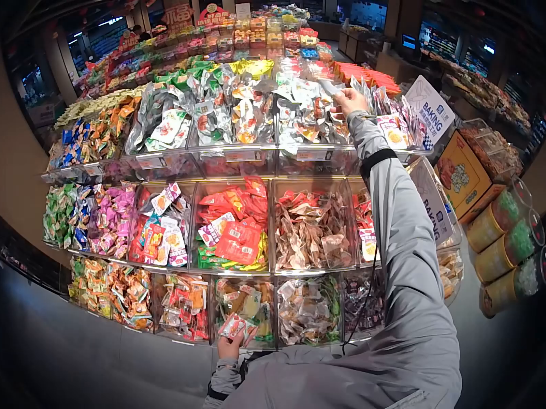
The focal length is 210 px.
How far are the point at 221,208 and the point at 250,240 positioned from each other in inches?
5.42

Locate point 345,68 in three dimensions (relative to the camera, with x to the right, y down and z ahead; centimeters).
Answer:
(29.3, -53.7, 67.3)

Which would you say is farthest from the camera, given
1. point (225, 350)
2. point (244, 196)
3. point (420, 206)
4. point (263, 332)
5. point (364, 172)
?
point (263, 332)

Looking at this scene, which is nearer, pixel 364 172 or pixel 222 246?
pixel 364 172

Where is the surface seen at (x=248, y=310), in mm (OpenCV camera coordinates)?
(-96, 422, 757)

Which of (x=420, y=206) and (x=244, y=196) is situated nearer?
(x=420, y=206)

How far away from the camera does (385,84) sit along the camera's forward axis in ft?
2.086

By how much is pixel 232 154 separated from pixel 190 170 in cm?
24.6

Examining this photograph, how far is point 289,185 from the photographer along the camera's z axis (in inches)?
27.66

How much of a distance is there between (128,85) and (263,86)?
3.423 meters

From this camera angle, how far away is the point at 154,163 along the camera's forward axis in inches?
20.98

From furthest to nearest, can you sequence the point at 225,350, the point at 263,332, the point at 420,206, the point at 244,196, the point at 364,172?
the point at 263,332 > the point at 244,196 > the point at 225,350 > the point at 364,172 > the point at 420,206

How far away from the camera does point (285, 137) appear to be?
1.809 feet

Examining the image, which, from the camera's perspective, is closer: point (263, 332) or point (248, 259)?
point (248, 259)

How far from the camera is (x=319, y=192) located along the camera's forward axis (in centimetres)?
71.2

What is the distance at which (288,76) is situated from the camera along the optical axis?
1.983ft

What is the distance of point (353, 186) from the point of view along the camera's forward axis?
663mm

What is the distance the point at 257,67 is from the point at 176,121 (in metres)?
0.351

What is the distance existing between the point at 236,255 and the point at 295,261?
0.176 m

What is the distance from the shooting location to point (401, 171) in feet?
0.932

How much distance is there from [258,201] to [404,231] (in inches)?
18.27

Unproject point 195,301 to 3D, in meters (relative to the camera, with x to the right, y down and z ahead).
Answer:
(-0.296, 0.379, 0.714)

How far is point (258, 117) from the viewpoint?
56.8cm
